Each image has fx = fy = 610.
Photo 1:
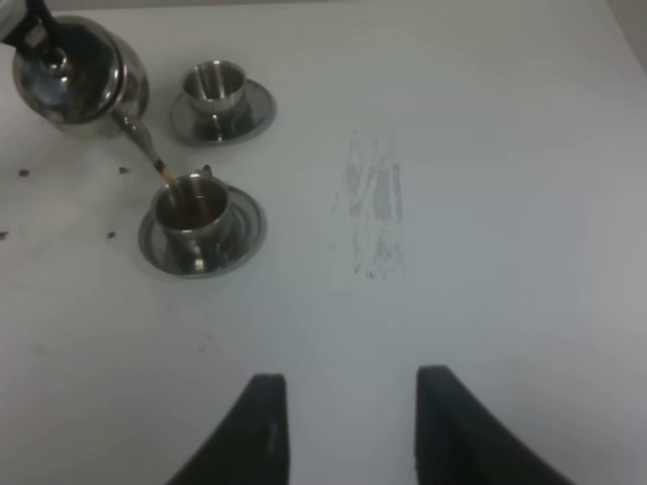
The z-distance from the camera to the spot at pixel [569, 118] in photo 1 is 54.8 centimetres.
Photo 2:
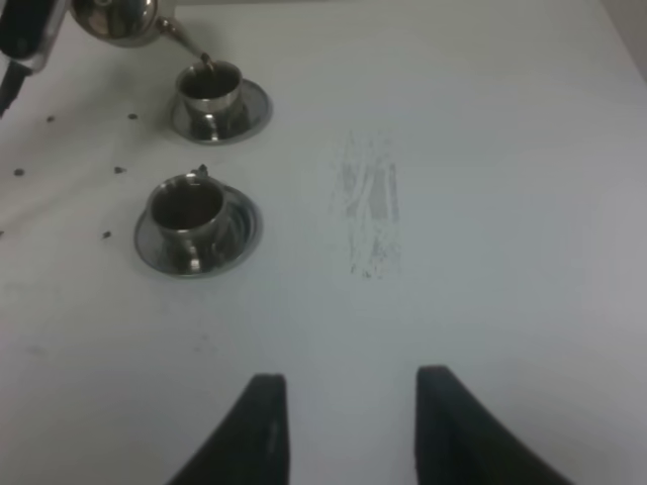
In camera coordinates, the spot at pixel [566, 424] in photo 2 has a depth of 36.9 centimetres.
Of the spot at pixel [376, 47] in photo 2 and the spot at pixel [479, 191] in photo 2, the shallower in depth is the spot at pixel [479, 191] in photo 2.
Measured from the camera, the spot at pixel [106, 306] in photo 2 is 43.4 centimetres away.
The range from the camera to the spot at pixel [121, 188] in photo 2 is 50.9 centimetres.
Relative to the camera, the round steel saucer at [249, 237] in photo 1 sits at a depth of 46.3 centimetres.
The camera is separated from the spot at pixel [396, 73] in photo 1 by 60.2 centimetres.
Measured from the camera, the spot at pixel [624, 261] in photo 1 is 44.5 centimetres away.
